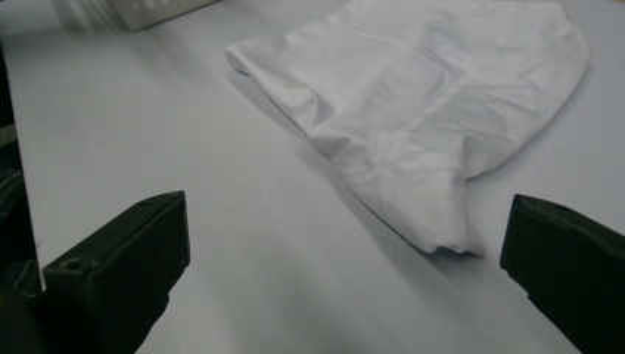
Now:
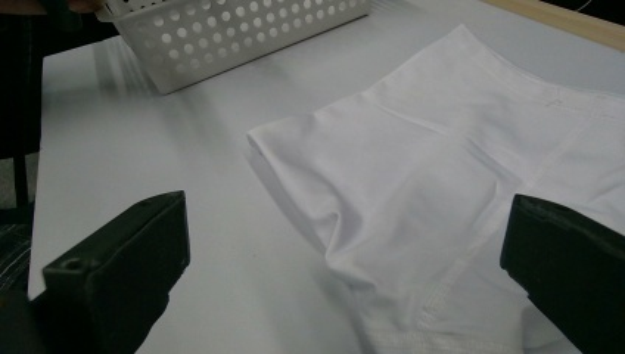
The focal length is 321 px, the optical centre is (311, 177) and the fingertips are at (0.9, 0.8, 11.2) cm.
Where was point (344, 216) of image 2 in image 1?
[319, 102]
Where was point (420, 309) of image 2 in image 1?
[387, 147]
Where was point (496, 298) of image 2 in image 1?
[444, 134]
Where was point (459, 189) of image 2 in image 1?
[414, 79]
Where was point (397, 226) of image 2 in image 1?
[365, 105]
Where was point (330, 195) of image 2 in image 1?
[306, 88]
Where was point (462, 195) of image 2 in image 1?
[417, 82]
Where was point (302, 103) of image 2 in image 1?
[273, 31]
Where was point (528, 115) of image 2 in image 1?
[469, 25]
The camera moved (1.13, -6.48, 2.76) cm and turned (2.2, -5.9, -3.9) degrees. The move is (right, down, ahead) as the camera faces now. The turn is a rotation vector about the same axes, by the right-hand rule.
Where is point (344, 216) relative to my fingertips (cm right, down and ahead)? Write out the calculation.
Match in image 1: (319, 102)
Lens distortion: small
With the camera's turn undone = (319, 102) rotated by (-2.2, 5.9, 3.9) degrees = (357, 116)
Disparity in y = 116 - 216 = -100 px
Pixels from centre = 116 - 177 = -61 px
Depth = (focal length * move down - pixels from centre * move ahead) / disparity = (321 * (-6.48) - (-61) * 2.76) / (-100) = (-2080.08 - (-168.36)) / (-100) = -1911.72 / (-100) = 19.1 cm
Right of the camera = (x - centre x) * depth / focal length = (344 - 311) * 19.1 / 321 = 2.0 cm
Down from the camera = (y - centre y) * depth / focal length = (216 - 177) * 19.1 / 321 = 2.3 cm
From the fingertips = (right, down, depth) - fingertips = (2.0, 2.3, 19.1) - (0.9, 0.8, 11.2) = (1.1, 1.5, 7.9) cm
Between the fingers? no
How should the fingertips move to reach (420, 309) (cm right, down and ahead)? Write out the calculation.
Match in image 1: (387, 147)
Lens distortion: small
With the camera's turn undone = (387, 147) rotated by (-2.2, 5.9, 3.9) degrees = (424, 165)
Disparity in y = 165 - 309 = -144 px
Pixels from centre = 165 - 177 = -12 px
Depth = (focal length * move down - pixels from centre * move ahead) / disparity = (321 * (-6.48) - (-12) * 2.76) / (-144) = (-2080.08 - (-33.12)) / (-144) = -2046.96 / (-144) = 14.2 cm
Right of the camera = (x - centre x) * depth / focal length = (420 - 311) * 14.2 / 321 = 4.8 cm
Down from the camera = (y - centre y) * depth / focal length = (309 - 177) * 14.2 / 321 = 5.8 cm
From the fingertips = (right, down, depth) - fingertips = (4.8, 5.8, 14.2) - (0.9, 0.8, 11.2) = (3.9, 5.0, 3.0) cm
Between the fingers? no
